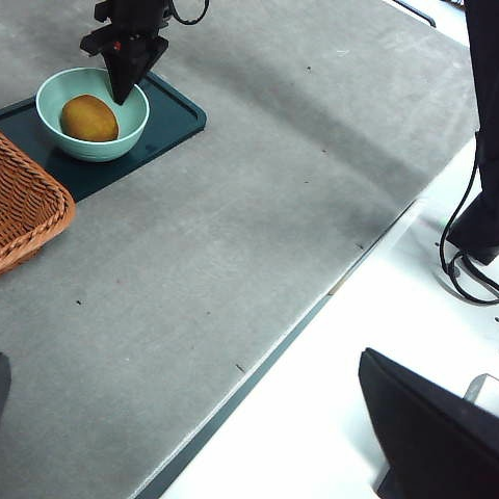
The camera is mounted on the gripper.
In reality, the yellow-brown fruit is 6.1 centimeters wide.
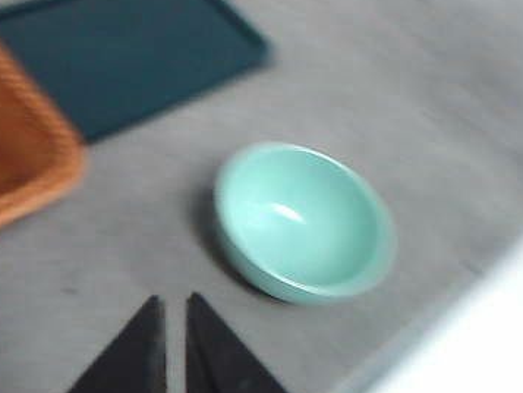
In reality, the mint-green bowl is 12.3 centimeters wide.
